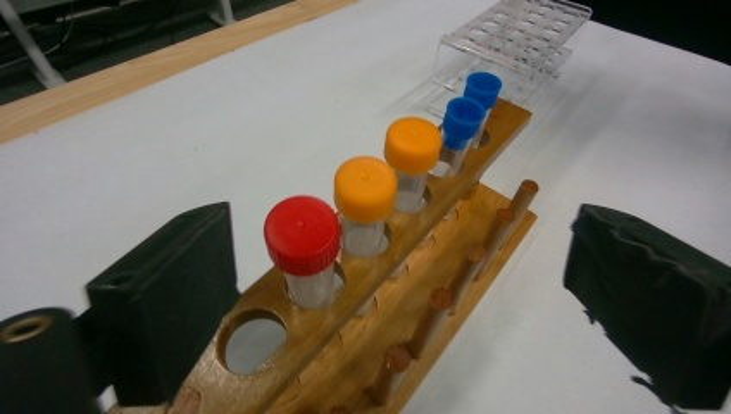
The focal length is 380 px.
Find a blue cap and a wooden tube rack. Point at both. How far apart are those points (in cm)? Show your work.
Blue cap: pixel (466, 112), depth ≈ 16.2 cm
Wooden tube rack: pixel (316, 376), depth ≈ 18.5 cm
Difference across the image ≈ 14.2 cm
Depth difference = 18.5 - 16.2 = 2.3 cm
Distance = √(difference across the image² + depth difference²) = √(14.2² + 2.3²) = 14.4 cm
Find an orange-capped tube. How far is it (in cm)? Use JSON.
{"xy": [412, 147], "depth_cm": 13.5}
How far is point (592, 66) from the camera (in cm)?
43.3
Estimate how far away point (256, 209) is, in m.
0.273
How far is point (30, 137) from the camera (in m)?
0.311
